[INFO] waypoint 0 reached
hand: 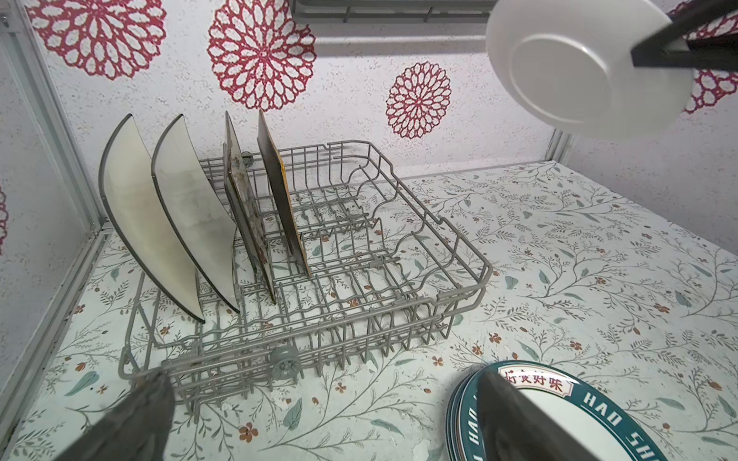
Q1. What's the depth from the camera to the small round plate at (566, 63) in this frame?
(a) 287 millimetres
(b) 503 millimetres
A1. (a) 287 millimetres

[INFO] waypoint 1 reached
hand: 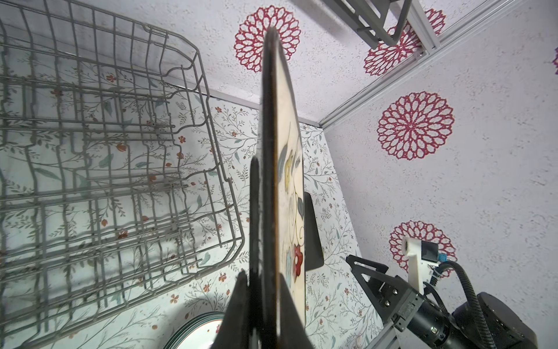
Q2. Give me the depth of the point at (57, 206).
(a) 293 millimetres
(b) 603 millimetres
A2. (a) 293 millimetres

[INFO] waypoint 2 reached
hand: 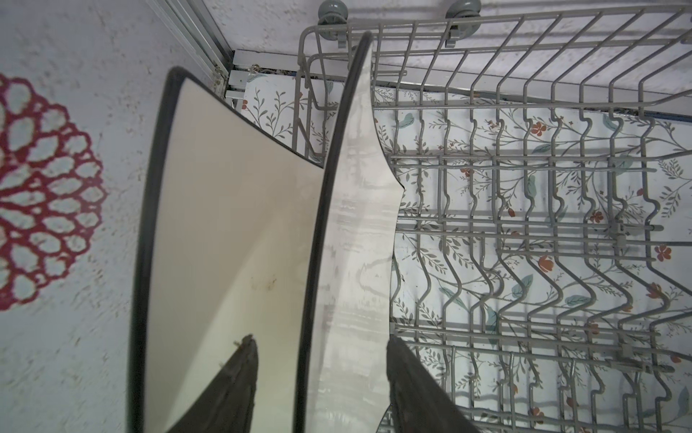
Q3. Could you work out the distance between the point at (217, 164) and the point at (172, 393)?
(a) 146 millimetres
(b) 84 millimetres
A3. (b) 84 millimetres

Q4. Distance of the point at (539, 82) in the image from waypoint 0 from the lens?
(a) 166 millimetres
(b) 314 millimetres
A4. (b) 314 millimetres

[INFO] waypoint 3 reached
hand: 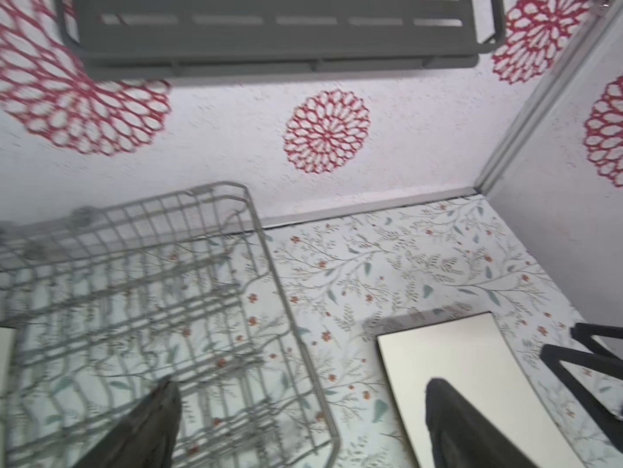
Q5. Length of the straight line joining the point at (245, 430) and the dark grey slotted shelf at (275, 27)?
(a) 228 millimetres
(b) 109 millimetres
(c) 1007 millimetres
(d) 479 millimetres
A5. (d) 479 millimetres

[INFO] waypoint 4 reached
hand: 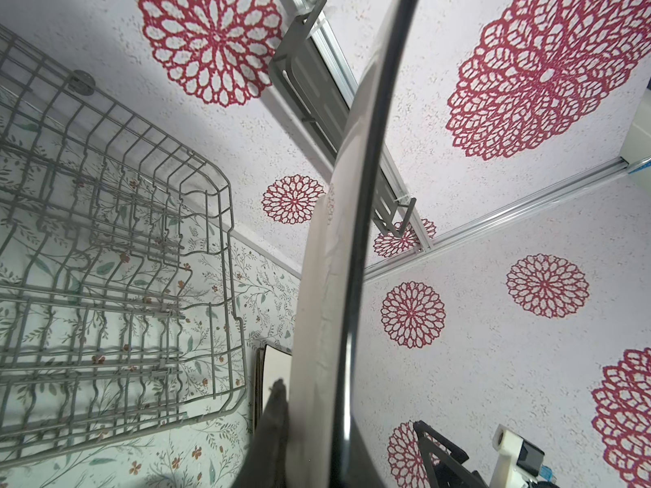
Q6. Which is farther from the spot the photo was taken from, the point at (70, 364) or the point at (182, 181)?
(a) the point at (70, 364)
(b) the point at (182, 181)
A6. (b) the point at (182, 181)

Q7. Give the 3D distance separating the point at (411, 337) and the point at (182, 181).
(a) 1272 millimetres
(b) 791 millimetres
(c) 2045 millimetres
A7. (b) 791 millimetres

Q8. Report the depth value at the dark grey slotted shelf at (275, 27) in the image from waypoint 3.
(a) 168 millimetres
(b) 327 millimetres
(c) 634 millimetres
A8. (b) 327 millimetres

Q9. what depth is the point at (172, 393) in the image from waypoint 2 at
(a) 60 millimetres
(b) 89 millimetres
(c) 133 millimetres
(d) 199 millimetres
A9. (b) 89 millimetres

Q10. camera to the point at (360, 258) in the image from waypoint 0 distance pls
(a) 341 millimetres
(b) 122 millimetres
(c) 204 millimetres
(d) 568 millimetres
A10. (d) 568 millimetres

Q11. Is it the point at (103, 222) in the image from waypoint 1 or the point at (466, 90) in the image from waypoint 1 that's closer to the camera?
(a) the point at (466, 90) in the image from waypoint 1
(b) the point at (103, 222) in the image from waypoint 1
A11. (b) the point at (103, 222) in the image from waypoint 1

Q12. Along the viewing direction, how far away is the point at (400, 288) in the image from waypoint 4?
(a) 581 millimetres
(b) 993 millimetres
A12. (b) 993 millimetres

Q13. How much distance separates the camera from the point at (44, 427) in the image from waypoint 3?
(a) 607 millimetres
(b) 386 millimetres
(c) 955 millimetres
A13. (b) 386 millimetres

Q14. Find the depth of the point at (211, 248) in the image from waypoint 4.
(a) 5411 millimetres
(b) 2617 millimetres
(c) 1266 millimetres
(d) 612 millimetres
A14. (d) 612 millimetres

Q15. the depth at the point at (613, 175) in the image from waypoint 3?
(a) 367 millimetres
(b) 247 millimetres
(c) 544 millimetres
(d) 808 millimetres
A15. (c) 544 millimetres

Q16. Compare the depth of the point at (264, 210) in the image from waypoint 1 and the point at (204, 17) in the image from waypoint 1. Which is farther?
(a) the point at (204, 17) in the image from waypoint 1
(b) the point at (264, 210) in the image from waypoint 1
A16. (a) the point at (204, 17) in the image from waypoint 1

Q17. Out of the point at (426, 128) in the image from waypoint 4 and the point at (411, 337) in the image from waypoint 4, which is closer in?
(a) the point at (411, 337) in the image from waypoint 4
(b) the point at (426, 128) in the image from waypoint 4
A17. (b) the point at (426, 128) in the image from waypoint 4

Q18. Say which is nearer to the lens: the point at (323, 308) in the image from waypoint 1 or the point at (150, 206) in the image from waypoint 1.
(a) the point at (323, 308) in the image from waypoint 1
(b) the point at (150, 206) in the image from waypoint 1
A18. (b) the point at (150, 206) in the image from waypoint 1

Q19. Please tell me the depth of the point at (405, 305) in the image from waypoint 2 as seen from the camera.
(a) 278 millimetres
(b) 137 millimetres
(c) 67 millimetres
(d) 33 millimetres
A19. (a) 278 millimetres

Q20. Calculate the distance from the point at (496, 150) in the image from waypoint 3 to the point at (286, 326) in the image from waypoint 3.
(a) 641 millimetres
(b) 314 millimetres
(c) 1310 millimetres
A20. (a) 641 millimetres

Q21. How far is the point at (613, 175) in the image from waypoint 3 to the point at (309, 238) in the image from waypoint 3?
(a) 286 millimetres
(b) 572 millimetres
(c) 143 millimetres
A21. (b) 572 millimetres

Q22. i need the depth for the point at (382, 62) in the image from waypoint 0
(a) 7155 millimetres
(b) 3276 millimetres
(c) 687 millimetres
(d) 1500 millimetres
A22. (c) 687 millimetres

